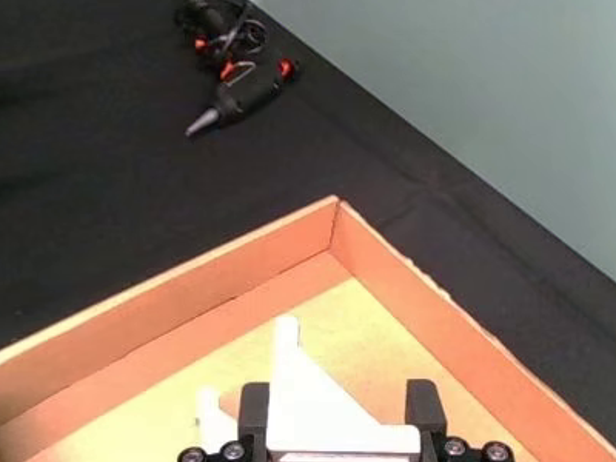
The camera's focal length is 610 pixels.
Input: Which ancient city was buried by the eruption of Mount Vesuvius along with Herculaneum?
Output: Pompeii
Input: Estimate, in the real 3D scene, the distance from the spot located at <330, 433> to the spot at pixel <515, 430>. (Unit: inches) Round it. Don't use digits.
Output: seven inches
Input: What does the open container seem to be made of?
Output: It seems to be made of cardboard.
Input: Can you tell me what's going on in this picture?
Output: A gripper is over an open, orange-brown box with white pieces in view, while a black tool with a pale pointed tip and some cords lie on a dark surface behind it.
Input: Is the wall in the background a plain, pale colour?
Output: Yes, the wall is a plain, pale grey-green.
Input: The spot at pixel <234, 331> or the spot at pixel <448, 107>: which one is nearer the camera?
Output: the spot at pixel <234, 331>
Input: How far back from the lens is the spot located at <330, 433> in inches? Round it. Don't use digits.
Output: six inches
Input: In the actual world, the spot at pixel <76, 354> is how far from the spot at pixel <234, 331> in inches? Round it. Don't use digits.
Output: three inches
